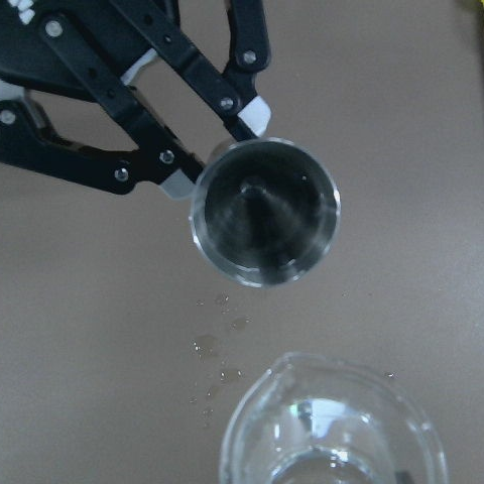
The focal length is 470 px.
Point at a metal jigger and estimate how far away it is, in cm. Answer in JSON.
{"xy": [264, 216], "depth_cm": 16.8}
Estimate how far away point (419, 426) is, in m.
0.433
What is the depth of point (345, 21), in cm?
40.4
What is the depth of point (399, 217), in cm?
42.0
